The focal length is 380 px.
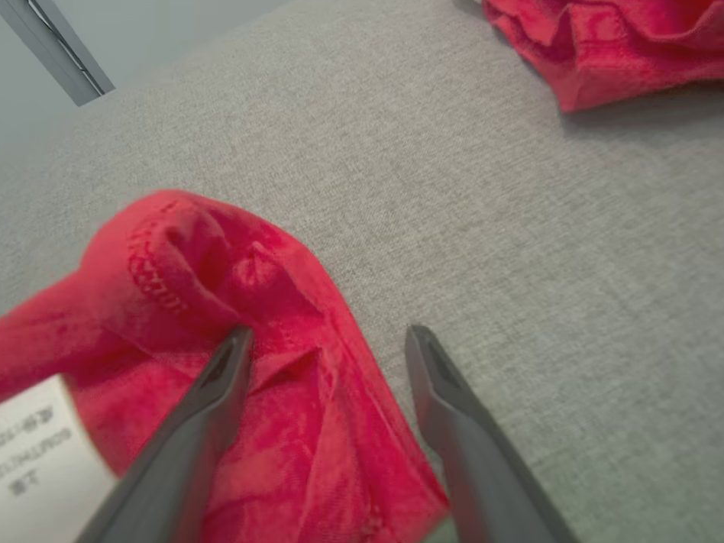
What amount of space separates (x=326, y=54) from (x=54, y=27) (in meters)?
0.534

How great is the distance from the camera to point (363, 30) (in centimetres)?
21.3

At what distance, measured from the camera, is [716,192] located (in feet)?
0.349

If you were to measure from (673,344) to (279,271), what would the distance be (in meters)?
0.094

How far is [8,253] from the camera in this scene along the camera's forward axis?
0.157 m

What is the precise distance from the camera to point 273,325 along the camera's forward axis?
0.329 ft

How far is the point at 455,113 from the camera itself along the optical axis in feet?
0.483

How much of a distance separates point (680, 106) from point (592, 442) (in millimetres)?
109

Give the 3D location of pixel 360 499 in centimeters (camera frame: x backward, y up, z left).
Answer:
(-7.6, -4.8, 0.0)

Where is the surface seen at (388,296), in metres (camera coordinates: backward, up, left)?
(-0.107, -0.007, -0.007)

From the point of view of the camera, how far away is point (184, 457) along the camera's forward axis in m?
0.061

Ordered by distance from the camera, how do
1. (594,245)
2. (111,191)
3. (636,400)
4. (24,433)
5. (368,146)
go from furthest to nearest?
(111,191) > (368,146) > (594,245) > (636,400) > (24,433)

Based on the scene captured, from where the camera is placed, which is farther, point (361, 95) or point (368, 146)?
point (361, 95)

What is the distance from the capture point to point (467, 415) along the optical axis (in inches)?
2.91

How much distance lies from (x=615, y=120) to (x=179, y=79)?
242mm

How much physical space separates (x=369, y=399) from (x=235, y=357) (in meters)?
0.033

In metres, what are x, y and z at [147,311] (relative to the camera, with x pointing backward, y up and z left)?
(-0.083, -0.009, 0.050)

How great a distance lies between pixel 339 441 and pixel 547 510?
0.041 meters

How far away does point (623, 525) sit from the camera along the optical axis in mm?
72

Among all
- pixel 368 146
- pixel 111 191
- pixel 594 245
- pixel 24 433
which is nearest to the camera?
pixel 24 433

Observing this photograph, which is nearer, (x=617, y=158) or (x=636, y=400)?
(x=636, y=400)

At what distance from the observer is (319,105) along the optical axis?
0.559 feet
